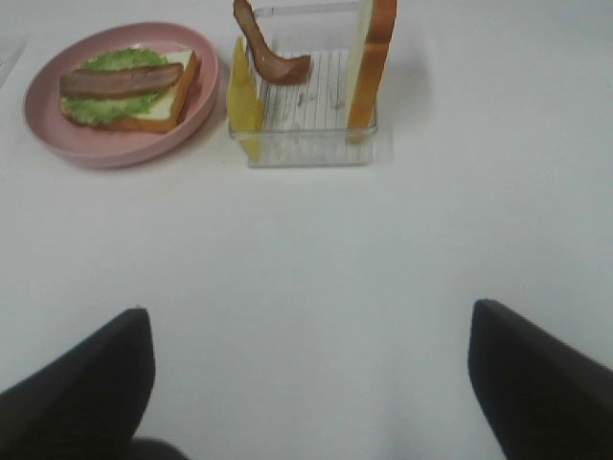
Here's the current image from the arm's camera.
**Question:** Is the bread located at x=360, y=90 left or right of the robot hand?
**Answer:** Right.

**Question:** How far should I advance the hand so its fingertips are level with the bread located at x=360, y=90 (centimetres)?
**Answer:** About 31.0 centimetres.

